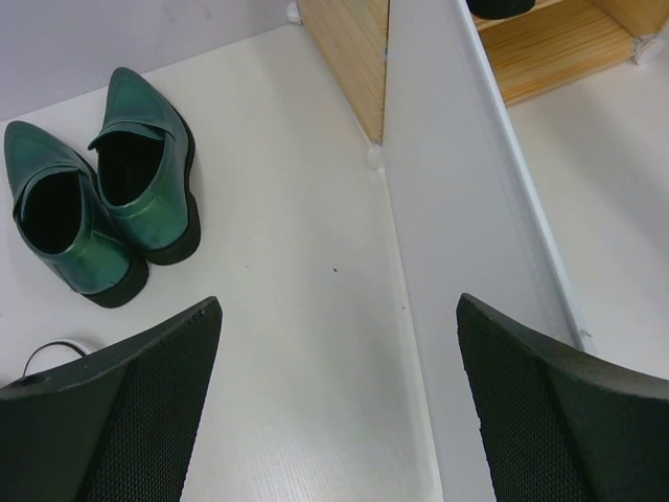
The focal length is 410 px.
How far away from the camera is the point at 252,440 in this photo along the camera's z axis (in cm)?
40.2

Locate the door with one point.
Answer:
(448, 209)

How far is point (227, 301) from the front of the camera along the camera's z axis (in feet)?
1.519

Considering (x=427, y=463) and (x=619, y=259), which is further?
(x=619, y=259)

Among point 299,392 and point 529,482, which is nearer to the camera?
point 529,482

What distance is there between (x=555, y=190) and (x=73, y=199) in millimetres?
561

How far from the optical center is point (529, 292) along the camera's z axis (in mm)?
138

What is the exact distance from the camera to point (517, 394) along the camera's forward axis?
0.096 m

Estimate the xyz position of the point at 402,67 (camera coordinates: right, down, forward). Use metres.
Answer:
(0.051, -0.151, 0.332)

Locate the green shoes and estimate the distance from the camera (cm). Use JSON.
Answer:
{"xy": [99, 182], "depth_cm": 42.7}

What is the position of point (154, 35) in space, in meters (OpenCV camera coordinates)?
(-0.265, -0.309, 0.575)

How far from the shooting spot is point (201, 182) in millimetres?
530

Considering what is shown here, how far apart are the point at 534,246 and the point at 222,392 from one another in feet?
1.229

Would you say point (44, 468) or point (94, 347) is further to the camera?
point (94, 347)

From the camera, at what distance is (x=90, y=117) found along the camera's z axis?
0.585m

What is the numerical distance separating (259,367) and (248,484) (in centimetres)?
10.9

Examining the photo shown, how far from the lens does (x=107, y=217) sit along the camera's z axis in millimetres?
435

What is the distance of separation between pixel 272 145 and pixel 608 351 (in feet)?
1.513

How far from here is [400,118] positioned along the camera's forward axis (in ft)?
1.210
